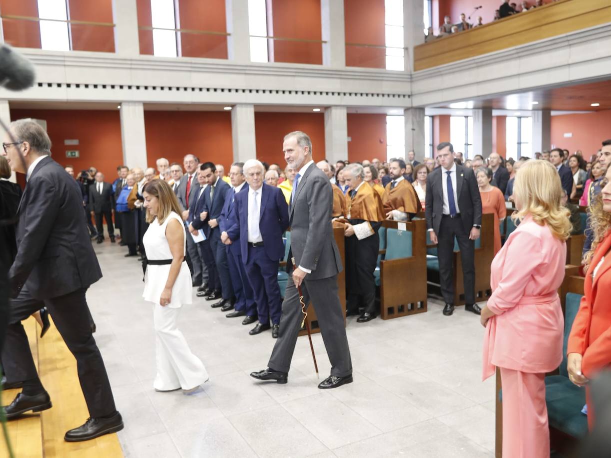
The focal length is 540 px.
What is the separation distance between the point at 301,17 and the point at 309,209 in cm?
1419

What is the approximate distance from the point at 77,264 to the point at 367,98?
13.7 meters

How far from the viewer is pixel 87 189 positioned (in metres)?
12.5

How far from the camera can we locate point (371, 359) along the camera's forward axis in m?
4.33

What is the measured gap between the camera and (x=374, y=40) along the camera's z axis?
17258mm

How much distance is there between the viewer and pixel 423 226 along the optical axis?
5.57 metres

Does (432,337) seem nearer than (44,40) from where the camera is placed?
Yes

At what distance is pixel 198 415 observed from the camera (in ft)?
11.4

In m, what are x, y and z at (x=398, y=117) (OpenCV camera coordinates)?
(3.42, -4.10, 19.62)

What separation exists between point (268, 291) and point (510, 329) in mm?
2846

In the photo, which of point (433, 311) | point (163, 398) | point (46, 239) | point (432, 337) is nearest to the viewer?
point (46, 239)

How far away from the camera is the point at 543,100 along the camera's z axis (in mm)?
15807

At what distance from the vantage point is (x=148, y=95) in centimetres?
1307

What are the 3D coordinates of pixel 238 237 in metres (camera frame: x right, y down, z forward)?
(-0.66, 0.08, 5.30)

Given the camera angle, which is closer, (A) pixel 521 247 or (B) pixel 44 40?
(A) pixel 521 247

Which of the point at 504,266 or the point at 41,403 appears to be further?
the point at 41,403

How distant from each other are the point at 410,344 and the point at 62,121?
13328 millimetres

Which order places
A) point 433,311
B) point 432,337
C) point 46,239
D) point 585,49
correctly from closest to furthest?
point 46,239, point 432,337, point 433,311, point 585,49

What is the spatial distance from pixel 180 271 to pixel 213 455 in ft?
4.22

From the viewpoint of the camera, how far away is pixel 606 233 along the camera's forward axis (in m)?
2.22

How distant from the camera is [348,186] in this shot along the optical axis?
22.6ft

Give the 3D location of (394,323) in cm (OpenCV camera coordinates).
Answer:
(89, 94, 533)

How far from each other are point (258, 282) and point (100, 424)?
2162mm
